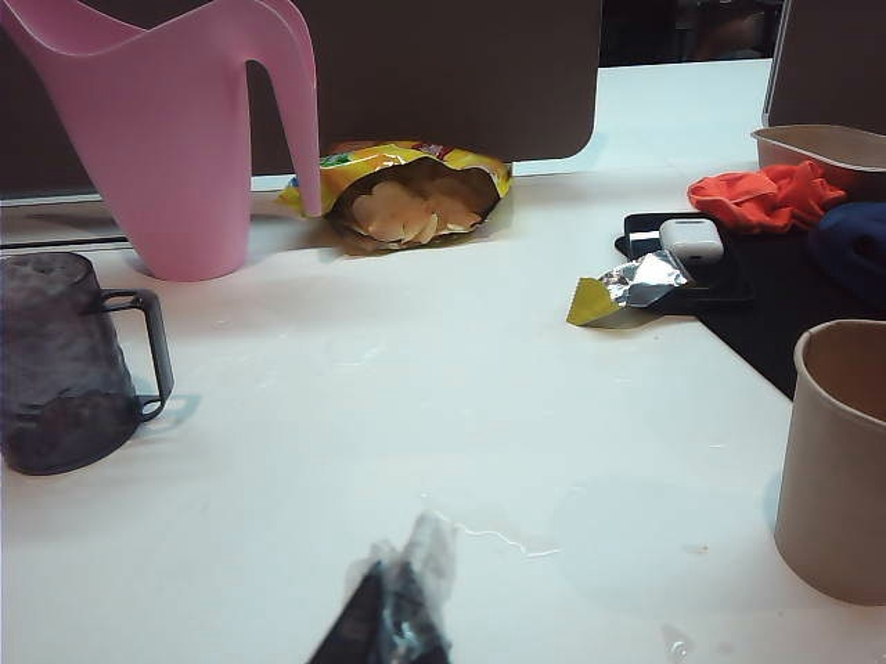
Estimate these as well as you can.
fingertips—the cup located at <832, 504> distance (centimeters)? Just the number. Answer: 20.4
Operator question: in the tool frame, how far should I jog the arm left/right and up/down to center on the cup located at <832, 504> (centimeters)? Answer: right: 14.7, down: 9.5
